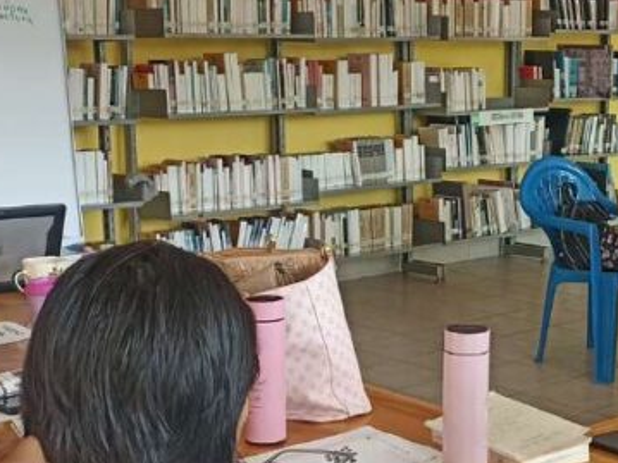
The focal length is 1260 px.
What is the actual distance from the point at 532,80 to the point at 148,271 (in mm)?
7133

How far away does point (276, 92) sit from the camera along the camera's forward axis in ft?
22.2

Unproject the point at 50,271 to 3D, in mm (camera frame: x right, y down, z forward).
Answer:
(-501, 78, 2518)

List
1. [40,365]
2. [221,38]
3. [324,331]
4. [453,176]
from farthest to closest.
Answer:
[453,176] > [221,38] > [324,331] > [40,365]

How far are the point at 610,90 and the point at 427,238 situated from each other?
6.39 feet

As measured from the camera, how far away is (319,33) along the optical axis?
6851mm

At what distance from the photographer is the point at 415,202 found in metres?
7.63

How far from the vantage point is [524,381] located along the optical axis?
5210 mm

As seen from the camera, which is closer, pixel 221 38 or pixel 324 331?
pixel 324 331

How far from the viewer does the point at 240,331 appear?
4.03 ft

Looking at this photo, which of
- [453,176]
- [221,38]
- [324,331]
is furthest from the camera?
[453,176]

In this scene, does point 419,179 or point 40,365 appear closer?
point 40,365

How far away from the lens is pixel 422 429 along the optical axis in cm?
207

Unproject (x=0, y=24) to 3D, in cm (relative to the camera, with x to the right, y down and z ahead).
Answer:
(-130, -87, 551)

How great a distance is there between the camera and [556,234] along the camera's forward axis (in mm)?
5395

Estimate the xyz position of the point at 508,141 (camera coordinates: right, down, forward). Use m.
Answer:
(1.27, -0.57, 7.92)

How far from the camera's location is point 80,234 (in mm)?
5994

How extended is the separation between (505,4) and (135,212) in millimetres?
2831

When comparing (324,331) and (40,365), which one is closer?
(40,365)

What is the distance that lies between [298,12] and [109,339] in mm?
5709

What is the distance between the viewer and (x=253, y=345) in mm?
1253

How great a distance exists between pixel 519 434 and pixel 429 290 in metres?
5.18

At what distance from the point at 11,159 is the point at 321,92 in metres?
1.97
